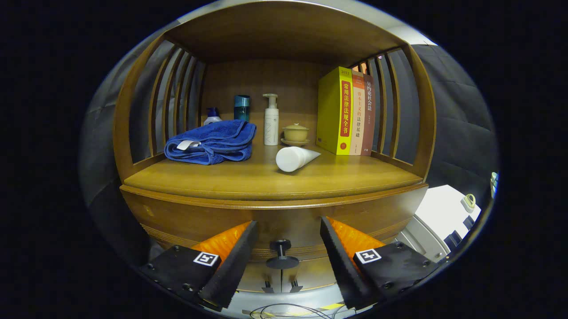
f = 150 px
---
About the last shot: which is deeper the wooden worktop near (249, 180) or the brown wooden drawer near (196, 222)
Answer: The wooden worktop.
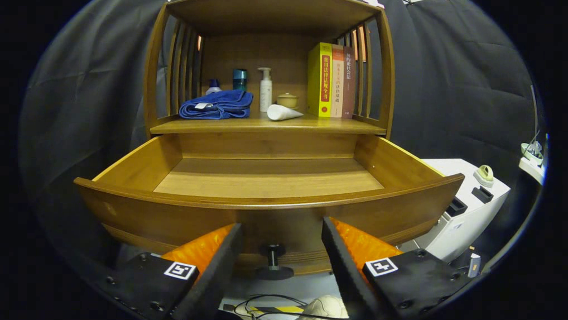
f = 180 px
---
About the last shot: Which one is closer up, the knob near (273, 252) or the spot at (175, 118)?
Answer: The knob near (273, 252).
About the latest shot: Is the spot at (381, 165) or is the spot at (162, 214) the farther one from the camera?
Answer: The spot at (381, 165).
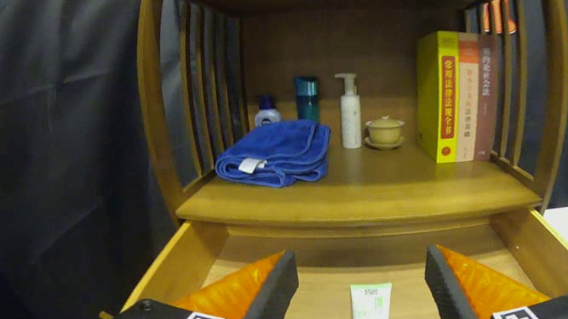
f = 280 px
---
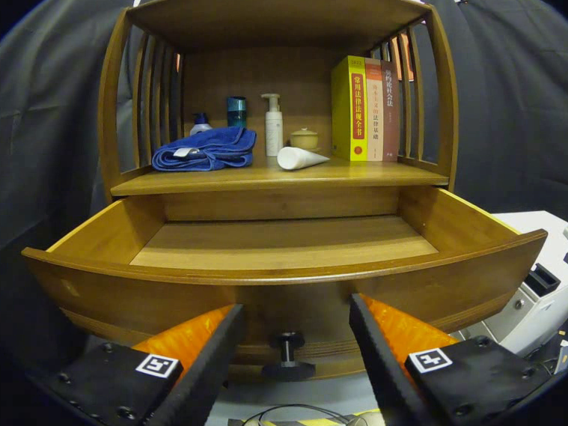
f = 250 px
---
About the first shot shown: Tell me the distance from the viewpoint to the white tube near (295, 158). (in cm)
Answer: 20.9 cm.
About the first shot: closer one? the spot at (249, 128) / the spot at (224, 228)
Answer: The spot at (224, 228).
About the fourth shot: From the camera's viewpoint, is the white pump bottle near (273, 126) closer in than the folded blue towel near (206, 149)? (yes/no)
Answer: No.
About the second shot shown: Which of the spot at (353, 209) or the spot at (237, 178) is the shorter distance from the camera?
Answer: The spot at (353, 209).
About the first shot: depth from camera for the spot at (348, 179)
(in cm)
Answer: 20.5 cm.
